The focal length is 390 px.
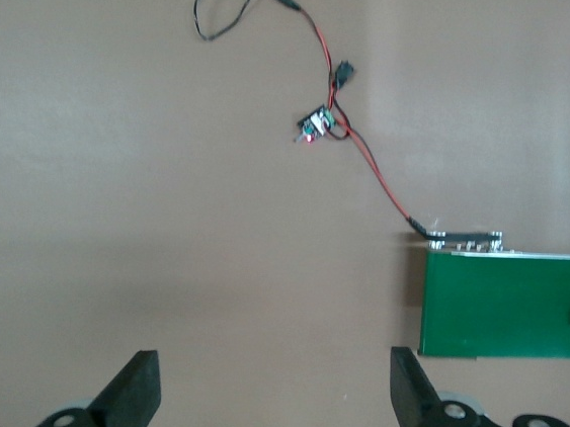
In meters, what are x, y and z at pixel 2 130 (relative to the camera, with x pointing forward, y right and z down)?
(0.590, -0.415, -0.123)

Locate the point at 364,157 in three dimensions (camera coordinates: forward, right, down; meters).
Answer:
(0.591, 0.122, -0.085)

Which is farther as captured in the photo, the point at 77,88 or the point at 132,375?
the point at 77,88

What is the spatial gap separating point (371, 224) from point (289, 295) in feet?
0.55

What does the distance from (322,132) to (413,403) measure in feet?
1.62

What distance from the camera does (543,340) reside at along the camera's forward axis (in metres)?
0.54

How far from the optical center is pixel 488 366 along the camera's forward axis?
61.8 centimetres

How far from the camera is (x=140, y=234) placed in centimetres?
60.4

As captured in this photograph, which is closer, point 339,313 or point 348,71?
point 348,71

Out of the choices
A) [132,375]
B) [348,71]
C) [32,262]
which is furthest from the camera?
[32,262]

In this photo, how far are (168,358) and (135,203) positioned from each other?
0.25m

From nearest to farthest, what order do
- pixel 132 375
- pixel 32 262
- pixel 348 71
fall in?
pixel 132 375
pixel 348 71
pixel 32 262

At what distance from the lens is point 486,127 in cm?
58.5

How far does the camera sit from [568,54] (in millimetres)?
575

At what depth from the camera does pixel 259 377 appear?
2.040 feet

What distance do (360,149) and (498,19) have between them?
286 mm

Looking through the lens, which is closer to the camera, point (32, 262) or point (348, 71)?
point (348, 71)

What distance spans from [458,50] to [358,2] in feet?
0.54

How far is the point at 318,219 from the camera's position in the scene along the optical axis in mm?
600

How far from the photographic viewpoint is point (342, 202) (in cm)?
59.8

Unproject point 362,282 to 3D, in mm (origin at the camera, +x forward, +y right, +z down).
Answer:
(608, 122, 108)

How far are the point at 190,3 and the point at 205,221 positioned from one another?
0.32 m

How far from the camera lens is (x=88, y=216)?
0.60m
